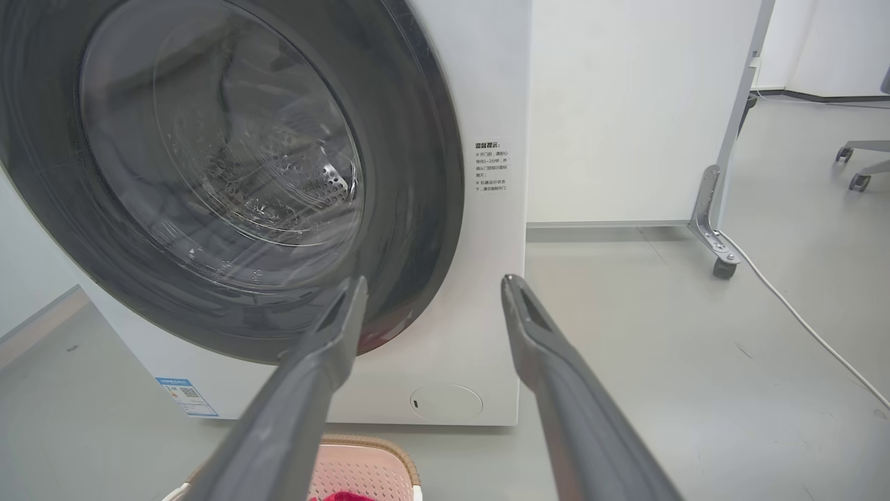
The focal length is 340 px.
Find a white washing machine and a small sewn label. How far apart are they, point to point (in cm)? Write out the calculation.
White washing machine: pixel (264, 147), depth ≈ 36.9 cm
Small sewn label: pixel (492, 158), depth ≈ 31.8 cm
Difference across the image ≈ 24.4 cm
Depth difference = 36.9 − 31.8 = 5.1 cm
Total distance = √(difference across the image² + depth difference²) = √(24.4² + 5.1²) = 24.9 cm
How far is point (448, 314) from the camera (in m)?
0.43
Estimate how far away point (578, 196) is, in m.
0.92
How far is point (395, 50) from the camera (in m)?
0.26
